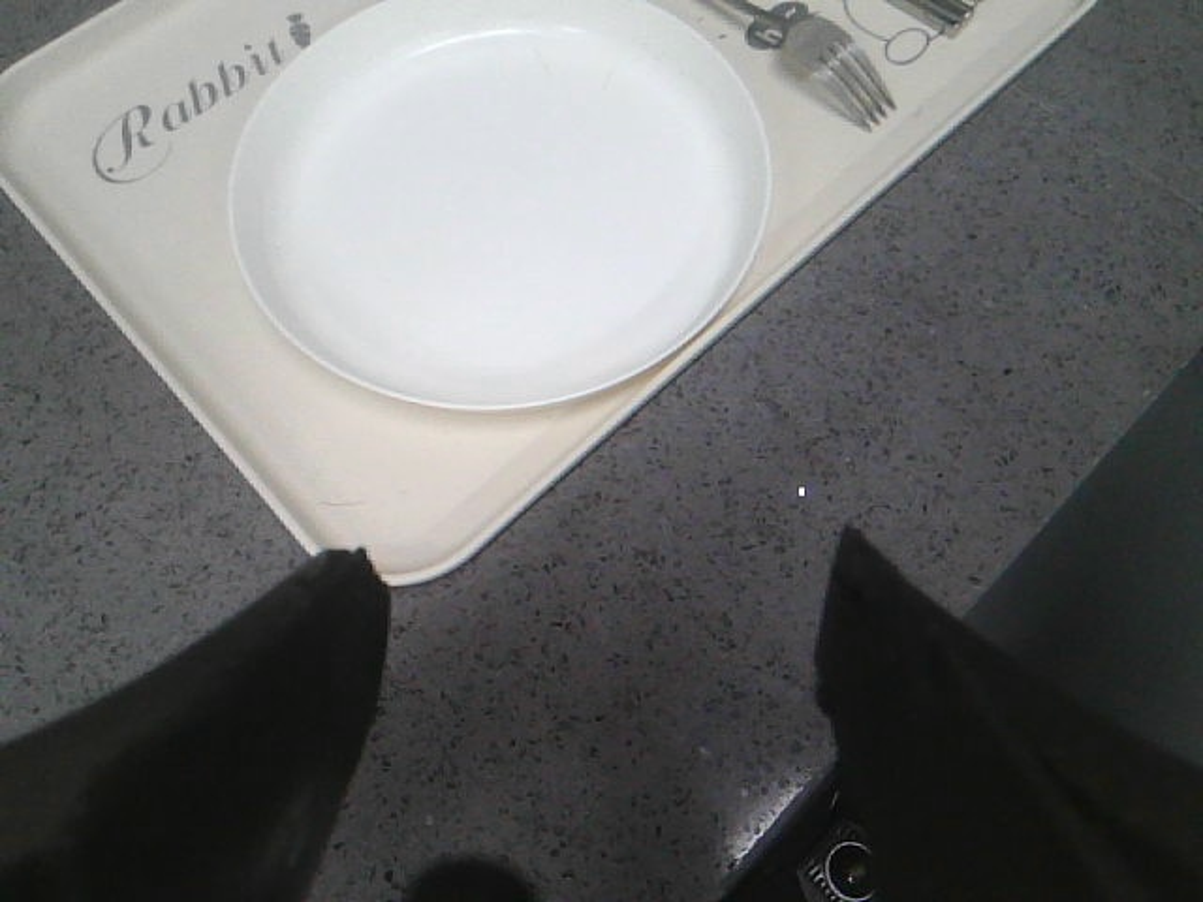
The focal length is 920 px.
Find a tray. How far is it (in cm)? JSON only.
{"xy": [123, 117], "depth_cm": 35.8}
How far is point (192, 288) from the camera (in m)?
0.324
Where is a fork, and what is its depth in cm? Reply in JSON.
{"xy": [824, 55], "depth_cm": 36.2}
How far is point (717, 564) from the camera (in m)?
0.279
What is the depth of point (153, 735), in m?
0.071
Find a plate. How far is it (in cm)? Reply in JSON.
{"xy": [499, 202], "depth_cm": 33.5}
